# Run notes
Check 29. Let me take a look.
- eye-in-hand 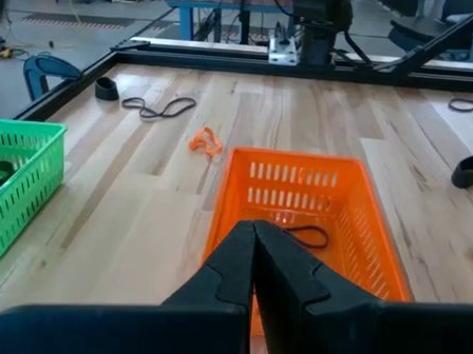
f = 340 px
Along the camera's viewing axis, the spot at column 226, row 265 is 73 mm out.
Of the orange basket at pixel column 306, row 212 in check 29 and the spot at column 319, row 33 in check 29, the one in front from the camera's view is the orange basket at pixel column 306, row 212 in check 29.
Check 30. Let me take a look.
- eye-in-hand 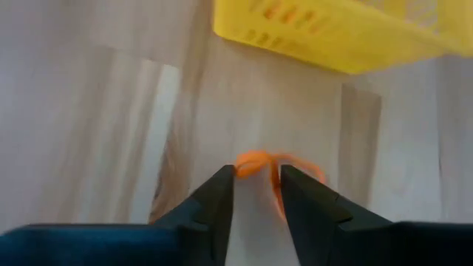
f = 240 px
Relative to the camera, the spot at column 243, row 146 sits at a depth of 118 mm.
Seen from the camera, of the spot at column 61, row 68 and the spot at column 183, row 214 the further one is the spot at column 61, row 68.
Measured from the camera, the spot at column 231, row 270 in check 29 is 70 mm away.
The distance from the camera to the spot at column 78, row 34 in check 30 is 103 mm.
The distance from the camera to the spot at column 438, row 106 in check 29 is 536 mm.
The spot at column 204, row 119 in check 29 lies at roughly 464 mm from the camera.
